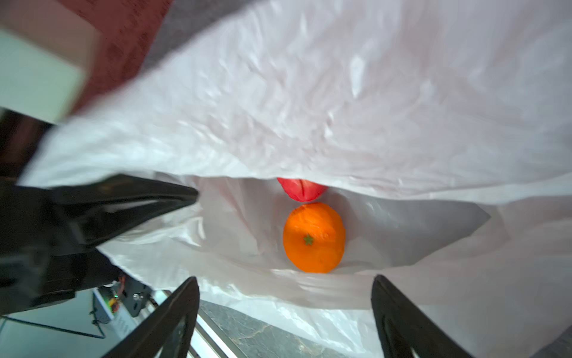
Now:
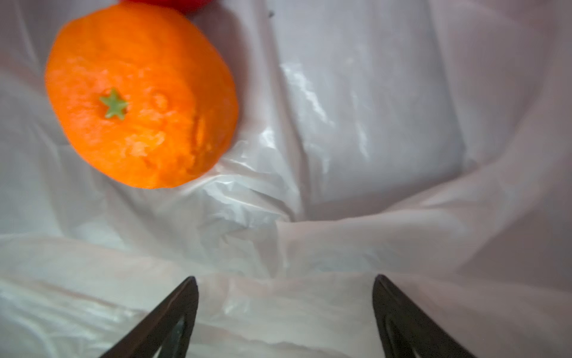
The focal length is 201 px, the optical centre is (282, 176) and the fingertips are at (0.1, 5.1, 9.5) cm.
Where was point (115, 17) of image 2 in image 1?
[308, 211]
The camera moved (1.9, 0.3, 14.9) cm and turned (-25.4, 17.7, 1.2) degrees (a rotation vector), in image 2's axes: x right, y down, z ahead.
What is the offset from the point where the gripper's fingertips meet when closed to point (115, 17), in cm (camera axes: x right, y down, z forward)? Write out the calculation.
Same point in image 1: (308, 211)
Lens distortion: small
With the camera's turn undone = (308, 211) rotated by (25.4, -17.7, -1.2) degrees = (244, 119)
Disparity in x = 244 - 115 = 129 px
Pixels from centre = 244 - 282 = -38 px
Depth = (focal length * move right - pixels from centre * move ahead) / disparity = (201 * 1.9 - (-38) * 14.9) / 129 = (381.9 - (-566.2)) / 129 = 948.1 / 129 = 7.3 cm
Right of the camera: about -6.1 cm
Down from the camera: about -5.5 cm
From the fingertips = (right, down, depth) - fingertips = (-6.1, -5.5, 7.3) - (0.1, 5.1, 9.5) = (-6.2, -10.6, -2.2) cm
Would the fingertips close on that exact spot? no
